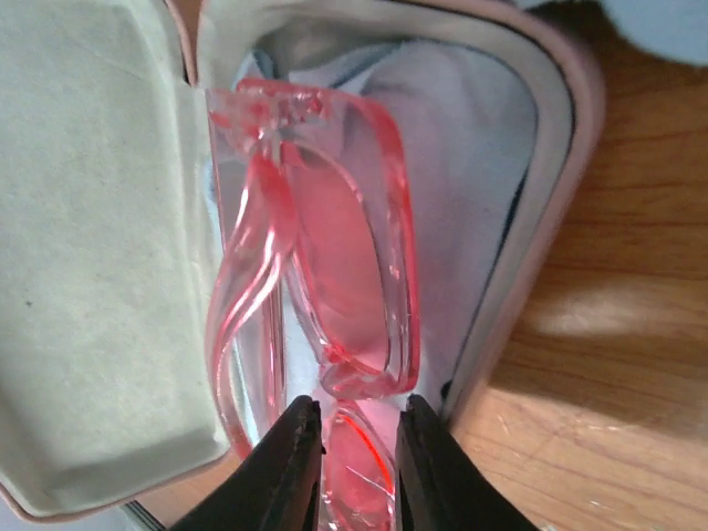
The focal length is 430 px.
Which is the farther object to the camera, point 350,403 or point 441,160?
point 350,403

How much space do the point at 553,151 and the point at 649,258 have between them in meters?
0.02

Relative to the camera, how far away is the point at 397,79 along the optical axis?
7.5 cm

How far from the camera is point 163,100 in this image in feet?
0.38

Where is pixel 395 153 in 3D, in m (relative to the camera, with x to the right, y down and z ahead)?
(0.008, -0.020, 0.080)

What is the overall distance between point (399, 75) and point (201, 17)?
55 millimetres

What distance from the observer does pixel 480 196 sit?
74 mm

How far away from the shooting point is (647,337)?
69mm

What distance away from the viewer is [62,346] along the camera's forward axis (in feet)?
0.41

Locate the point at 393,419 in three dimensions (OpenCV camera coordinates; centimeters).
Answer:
(1.0, 3.9, 10.6)

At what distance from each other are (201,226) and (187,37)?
2.00 inches

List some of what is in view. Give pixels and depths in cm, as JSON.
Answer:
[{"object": "red-orange sunglasses", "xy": [354, 256], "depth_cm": 9.5}, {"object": "open pink case", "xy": [553, 166], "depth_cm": 6.5}]

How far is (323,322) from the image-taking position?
106 millimetres

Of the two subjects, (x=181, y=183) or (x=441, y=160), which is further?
(x=181, y=183)

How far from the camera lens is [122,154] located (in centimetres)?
11.8

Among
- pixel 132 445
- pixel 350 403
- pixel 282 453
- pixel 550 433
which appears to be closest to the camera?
pixel 282 453

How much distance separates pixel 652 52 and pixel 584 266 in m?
0.03

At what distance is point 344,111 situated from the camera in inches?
3.21
